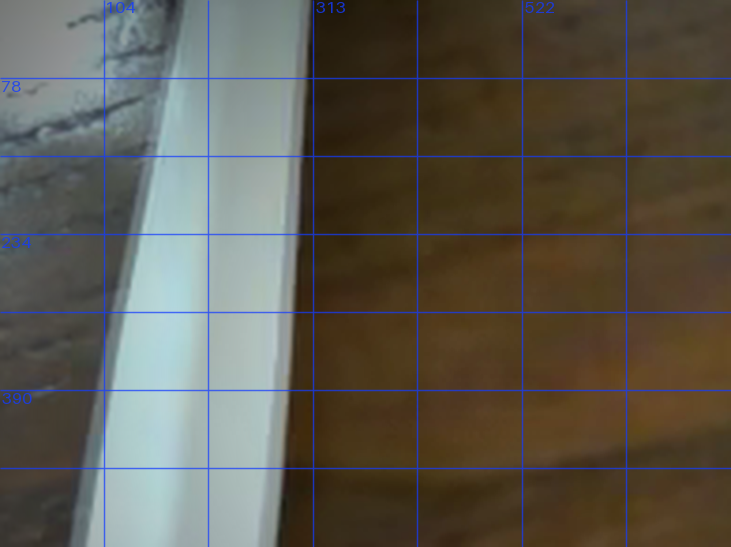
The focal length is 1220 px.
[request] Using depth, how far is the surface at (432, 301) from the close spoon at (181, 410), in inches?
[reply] 0.7
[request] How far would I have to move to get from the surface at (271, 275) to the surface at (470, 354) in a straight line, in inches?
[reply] 0.6
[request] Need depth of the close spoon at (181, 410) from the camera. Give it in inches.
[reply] 3.1
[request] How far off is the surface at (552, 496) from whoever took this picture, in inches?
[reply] 3.1
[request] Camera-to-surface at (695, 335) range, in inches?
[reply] 3.3
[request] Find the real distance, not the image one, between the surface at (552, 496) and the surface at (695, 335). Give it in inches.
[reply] 0.6
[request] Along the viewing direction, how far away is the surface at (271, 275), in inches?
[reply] 3.3
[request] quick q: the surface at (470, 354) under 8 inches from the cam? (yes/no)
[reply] yes
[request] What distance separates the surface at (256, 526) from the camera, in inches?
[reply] 3.0
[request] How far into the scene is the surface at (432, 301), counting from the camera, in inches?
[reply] 3.3
